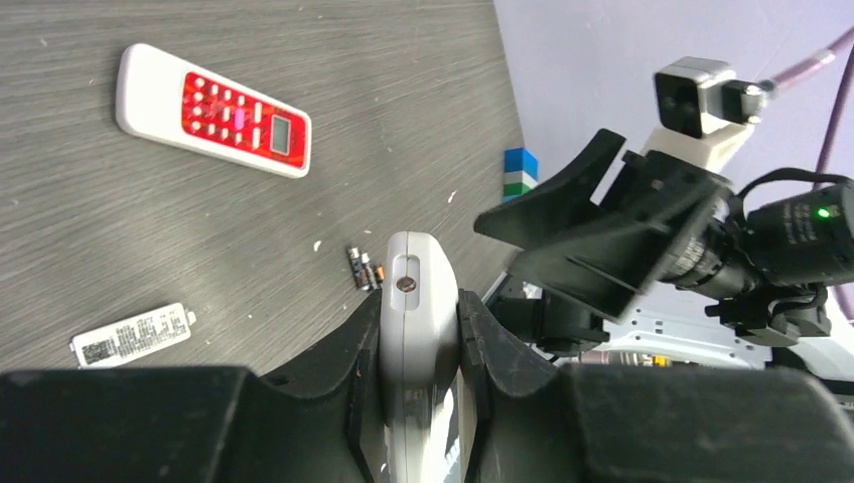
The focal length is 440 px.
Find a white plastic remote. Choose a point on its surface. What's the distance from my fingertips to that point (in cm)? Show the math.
Where the fingertips would meet: at (417, 296), depth ≈ 14.9 cm
White plastic remote: at (185, 108), depth ≈ 26.9 cm
Ahead = object depth − fingertip depth = 26.9 − 14.9 = 12.0 cm
Right of the fingertips ≈ -14.7 cm
Down from the fingertips ≈ -10.2 cm
Total distance = √(ahead² + right² + down²) = √(12.0² + (-14.7)² + (-10.2)²) = 21.5 cm
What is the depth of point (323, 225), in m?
0.38
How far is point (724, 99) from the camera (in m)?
0.25
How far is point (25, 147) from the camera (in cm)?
21.8
